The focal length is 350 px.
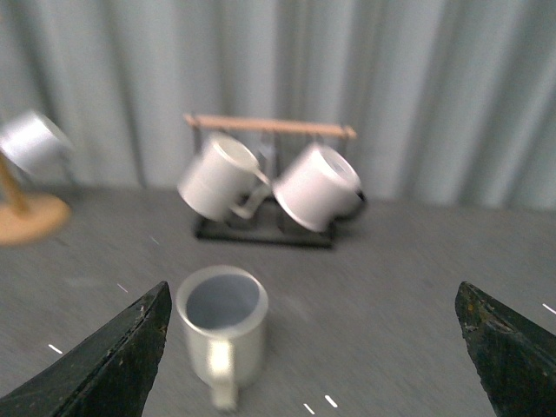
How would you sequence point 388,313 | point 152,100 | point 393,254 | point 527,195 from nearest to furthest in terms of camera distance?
point 388,313, point 393,254, point 152,100, point 527,195

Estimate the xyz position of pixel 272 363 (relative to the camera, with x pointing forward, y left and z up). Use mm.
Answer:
(381, 7, -167)

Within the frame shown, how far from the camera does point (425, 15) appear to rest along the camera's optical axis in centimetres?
52.1

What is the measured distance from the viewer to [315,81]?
60.8 cm

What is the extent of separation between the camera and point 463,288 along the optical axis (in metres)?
0.097

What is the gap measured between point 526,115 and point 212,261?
589 millimetres

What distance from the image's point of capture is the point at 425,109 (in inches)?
24.00

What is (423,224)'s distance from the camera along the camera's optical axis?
2.059 ft

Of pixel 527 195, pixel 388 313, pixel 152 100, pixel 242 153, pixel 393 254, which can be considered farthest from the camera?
pixel 527 195

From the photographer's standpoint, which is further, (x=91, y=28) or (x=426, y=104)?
(x=426, y=104)

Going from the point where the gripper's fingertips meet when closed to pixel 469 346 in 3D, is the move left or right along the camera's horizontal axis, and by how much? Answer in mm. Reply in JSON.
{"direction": "right", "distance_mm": 44}

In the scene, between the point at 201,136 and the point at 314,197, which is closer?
the point at 314,197

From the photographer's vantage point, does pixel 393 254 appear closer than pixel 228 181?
No

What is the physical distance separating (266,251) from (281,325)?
0.465 ft

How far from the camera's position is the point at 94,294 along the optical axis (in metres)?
0.451

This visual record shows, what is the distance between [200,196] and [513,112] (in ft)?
1.863

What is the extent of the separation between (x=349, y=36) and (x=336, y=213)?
11.01 inches

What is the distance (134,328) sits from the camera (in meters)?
0.077

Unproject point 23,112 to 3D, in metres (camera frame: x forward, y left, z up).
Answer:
(0.592, 0.442, 0.173)

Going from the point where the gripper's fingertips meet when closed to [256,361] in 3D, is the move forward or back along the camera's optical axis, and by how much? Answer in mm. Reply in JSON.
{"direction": "forward", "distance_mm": 257}

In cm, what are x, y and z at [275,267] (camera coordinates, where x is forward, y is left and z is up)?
(51.1, 0.4, -8.0)

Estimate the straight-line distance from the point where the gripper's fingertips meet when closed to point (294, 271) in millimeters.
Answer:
411

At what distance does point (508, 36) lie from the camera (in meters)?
0.524

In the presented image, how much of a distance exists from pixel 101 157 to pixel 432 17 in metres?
0.617

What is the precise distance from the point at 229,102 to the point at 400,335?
0.470 metres

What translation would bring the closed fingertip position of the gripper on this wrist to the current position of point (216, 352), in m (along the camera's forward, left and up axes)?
(0.199, 0.062, -0.099)

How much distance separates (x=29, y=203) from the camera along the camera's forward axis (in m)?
0.602
